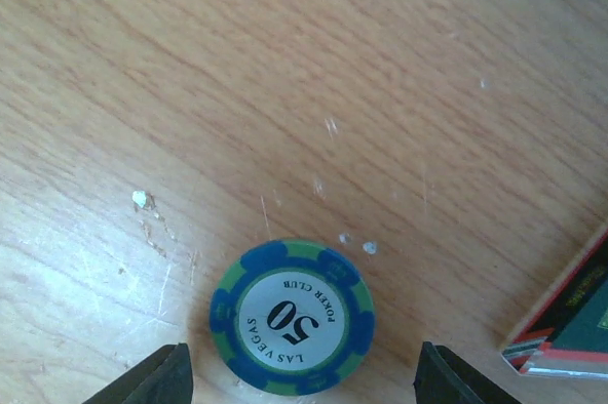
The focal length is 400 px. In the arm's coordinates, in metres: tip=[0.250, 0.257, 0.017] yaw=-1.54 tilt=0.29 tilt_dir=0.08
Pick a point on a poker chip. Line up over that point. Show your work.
Poker chip: pixel (292, 317)
Spot straight below the gripper: (304, 357)
Offset right in the picture ≈ -0.004 m
Offset up in the picture ≈ 0.011 m
Picture right, in the arm's axes = (cos(yaw), sin(yaw)) = (cos(-1.54), sin(-1.54)) = (0.031, -1.000)
Picture up, in the arm's axes = (-sin(yaw), cos(yaw)) = (1.000, 0.031)
Move = offset right × picture right + offset up × picture up = -0.004 × (0.031, -1.000) + 0.011 × (1.000, 0.031) = (0.011, 0.004) m
Goal = tip + move = (0.250, 0.257) + (0.011, 0.004) = (0.261, 0.261) m
Length of the move = √(0.011² + 0.004²) = 0.012 m
Lined up before the move (within 0.02 m)? 0.012 < 0.02, so yes
